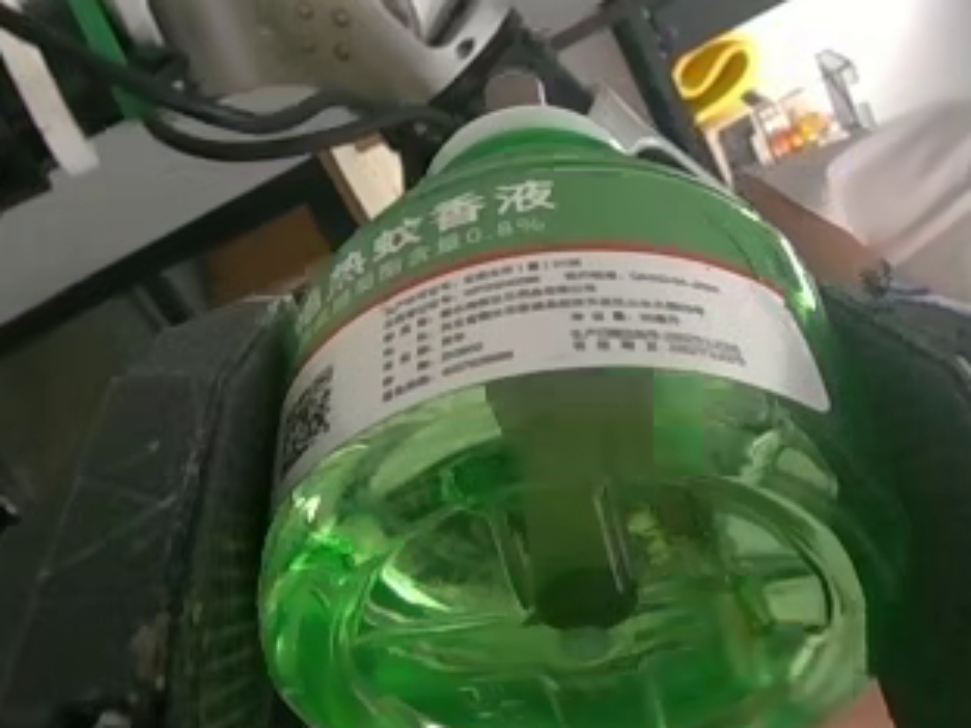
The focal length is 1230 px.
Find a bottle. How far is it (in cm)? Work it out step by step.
Position in the image: (583, 561)
Edges: (285, 420), (890, 502)
Span in pixels = sqrt((890 - 285)^2 + (502 - 420)^2) = 611 px
True span ≈ 3.8 cm
Depth = focal length * true span / span in pixels = 1230 * 3.8 / 611 = 7.6 cm
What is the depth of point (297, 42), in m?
0.358
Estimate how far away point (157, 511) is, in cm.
6.7
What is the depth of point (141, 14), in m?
0.356
